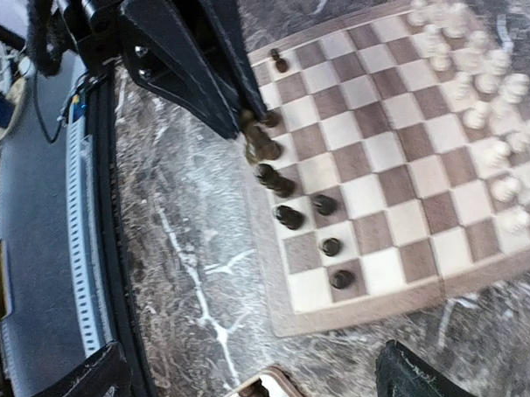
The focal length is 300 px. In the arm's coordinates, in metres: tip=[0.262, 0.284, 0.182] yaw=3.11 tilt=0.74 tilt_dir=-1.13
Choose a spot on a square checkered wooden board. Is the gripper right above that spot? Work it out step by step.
Square checkered wooden board: pixel (373, 135)
Spot straight below the gripper: (323, 308)
Gap right in the picture ≈ 0.051 m
Gap up in the picture ≈ 0.141 m
Picture right, in the arm's axes = (cos(yaw), sin(yaw)) = (cos(3.11), sin(3.11)) = (-1.000, 0.032)
Picture up, in the arm's axes = (-sin(yaw), cos(yaw)) = (-0.032, -1.000)
Move = gap right · picture right + gap up · picture up = 0.051 · (-1.000, 0.032) + 0.141 · (-0.032, -1.000) = (-0.056, -0.139) m
Target = tip + move = (0.262, 0.284) + (-0.056, -0.139) = (0.206, 0.145) m
Distance to move = √((-0.056)² + (-0.139)²) = 0.150 m
Lined up (within 0.02 m)? 0.150 ≥ 0.02, so no
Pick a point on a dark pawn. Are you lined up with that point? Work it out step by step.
Dark pawn: pixel (342, 279)
Spot straight below the gripper: (323, 308)
Gap right in the picture ≈ 0.015 m
Gap up in the picture ≈ 0.023 m
Picture right, in the arm's axes = (cos(yaw), sin(yaw)) = (cos(3.11), sin(3.11)) = (-1.000, 0.032)
Picture up, in the arm's axes = (-sin(yaw), cos(yaw)) = (-0.032, -1.000)
Move = gap right · picture right + gap up · picture up = 0.015 · (-1.000, 0.032) + 0.023 · (-0.032, -1.000) = (-0.016, -0.023) m
Target = tip + move = (0.262, 0.284) + (-0.016, -0.023) = (0.246, 0.261) m
Distance to move = √((-0.016)² + (-0.023)²) = 0.028 m
Lined up (within 0.02 m)? 0.028 ≥ 0.02, so no
